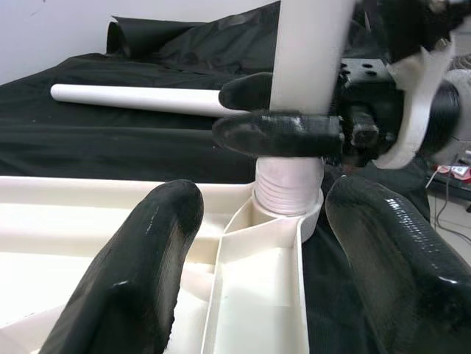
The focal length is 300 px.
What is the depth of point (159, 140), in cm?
31.0
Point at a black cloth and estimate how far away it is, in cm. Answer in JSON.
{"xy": [110, 147], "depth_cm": 29.8}
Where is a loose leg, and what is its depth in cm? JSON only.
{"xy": [132, 97], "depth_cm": 34.5}
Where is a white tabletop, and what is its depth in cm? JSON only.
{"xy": [251, 295], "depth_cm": 17.8}
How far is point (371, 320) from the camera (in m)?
0.071
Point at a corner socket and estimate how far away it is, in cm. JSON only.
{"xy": [283, 221], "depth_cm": 20.0}
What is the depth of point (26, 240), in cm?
20.8
